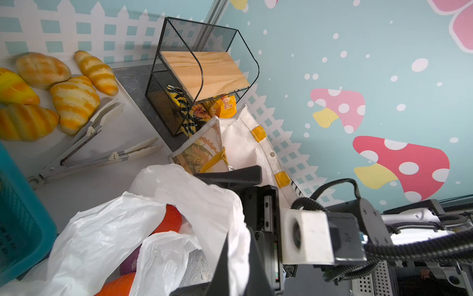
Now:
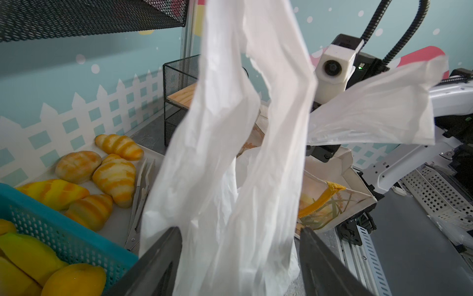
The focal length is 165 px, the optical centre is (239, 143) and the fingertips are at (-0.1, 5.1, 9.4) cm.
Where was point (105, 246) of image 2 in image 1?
[7, 167]
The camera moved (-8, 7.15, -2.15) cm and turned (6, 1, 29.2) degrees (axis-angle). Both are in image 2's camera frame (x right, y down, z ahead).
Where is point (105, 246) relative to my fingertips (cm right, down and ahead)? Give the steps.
In image 1: (7, 167)
Lens distortion: small
Without the rotation = (7, 167) rotated by (-6, -1, -29.2) degrees = (33, 307)
Shift in x = 33 - 105 = -72 px
Pixels from centre = 33 - 239 = -206 px
Depth = (focal length * move right - pixels from centre * move ahead) / shift = (165 * (-8) - (-206) * (-2.15)) / (-72) = (-1320 - 442.9) / (-72) = -1762.9 / (-72) = 24.5 cm
Right of the camera ~ -20.0 cm
Down from the camera ~ 14.3 cm
From the fingertips = (right, down, depth) - fingertips = (-20.0, 14.3, 24.5) - (-0.1, 5.1, 9.4) = (-19.9, 9.2, 15.1) cm
Would the fingertips close on that exact spot? no
